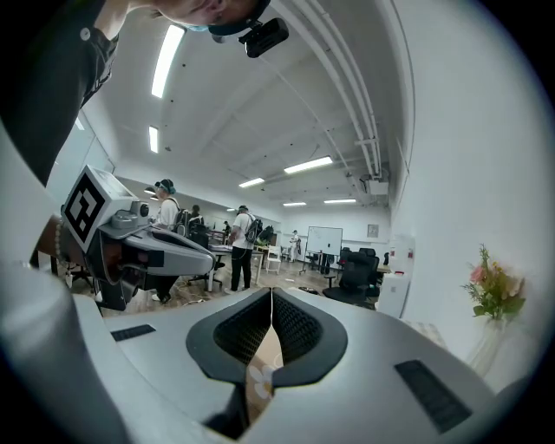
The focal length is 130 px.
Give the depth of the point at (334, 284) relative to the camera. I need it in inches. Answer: 133.7 inches or so.
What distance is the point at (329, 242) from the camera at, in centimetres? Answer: I'd estimate 396.4 centimetres.
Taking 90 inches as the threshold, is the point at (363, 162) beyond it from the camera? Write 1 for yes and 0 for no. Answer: 1
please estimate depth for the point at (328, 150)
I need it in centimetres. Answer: Estimated at 299.4 centimetres.
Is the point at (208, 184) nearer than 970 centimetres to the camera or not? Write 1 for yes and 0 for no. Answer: 1
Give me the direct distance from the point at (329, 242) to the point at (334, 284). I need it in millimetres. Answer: Approximately 1274 millimetres.
